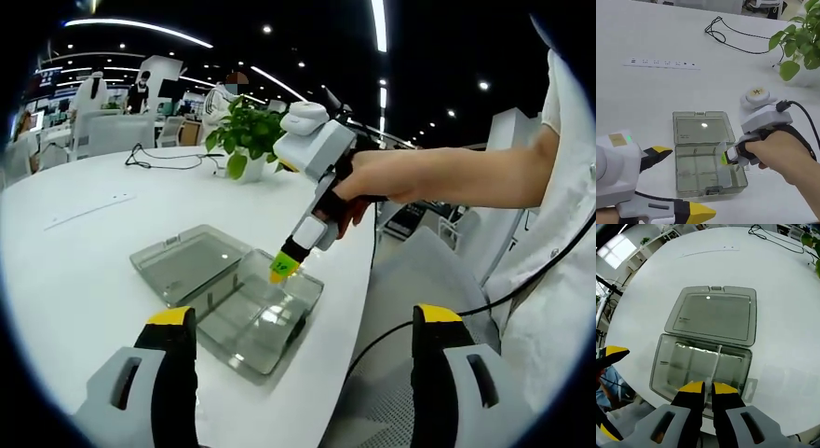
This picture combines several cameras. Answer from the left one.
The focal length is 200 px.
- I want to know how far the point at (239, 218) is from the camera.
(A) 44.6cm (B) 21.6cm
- A
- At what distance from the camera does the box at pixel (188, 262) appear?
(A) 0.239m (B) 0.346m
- A
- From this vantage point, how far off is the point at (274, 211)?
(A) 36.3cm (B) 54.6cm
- B
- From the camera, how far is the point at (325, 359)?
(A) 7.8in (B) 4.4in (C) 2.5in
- A
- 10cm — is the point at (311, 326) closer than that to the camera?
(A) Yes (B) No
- B
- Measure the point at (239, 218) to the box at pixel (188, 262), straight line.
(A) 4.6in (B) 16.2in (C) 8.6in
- C
